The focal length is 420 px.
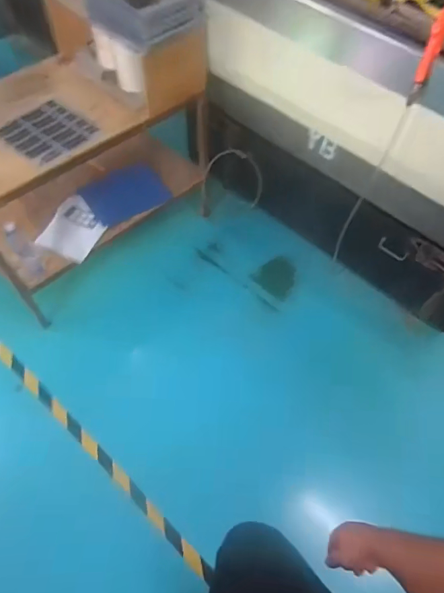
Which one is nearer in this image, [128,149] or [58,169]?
[58,169]

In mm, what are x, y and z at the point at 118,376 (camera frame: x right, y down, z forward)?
(-505, 398, 2027)

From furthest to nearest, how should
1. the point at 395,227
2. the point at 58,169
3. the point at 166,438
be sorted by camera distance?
the point at 166,438 > the point at 395,227 > the point at 58,169

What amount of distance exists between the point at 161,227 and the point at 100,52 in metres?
0.659

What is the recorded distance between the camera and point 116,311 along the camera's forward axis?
6.186 ft

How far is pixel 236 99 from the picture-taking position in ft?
5.310

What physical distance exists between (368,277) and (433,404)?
23.60 inches

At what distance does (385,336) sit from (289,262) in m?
0.517

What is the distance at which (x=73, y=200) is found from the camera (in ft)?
5.267

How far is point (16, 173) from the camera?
4.117ft

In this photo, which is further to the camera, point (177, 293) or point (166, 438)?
point (166, 438)

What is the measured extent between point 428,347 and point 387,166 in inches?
31.62

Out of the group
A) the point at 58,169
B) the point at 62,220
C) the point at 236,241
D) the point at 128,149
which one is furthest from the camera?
the point at 236,241

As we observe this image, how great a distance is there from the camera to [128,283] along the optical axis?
1853 mm

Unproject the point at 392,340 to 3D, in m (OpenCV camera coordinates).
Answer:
(0.716, 0.189, 1.710)

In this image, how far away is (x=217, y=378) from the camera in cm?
211.6

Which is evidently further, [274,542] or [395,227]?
[395,227]

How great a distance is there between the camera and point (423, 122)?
3.423ft

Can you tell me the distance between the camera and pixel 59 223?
156.6 centimetres

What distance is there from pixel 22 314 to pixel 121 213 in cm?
57.4

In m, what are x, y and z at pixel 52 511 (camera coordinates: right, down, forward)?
(-0.589, 0.750, 1.406)

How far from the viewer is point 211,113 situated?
1.698m

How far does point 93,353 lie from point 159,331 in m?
0.324
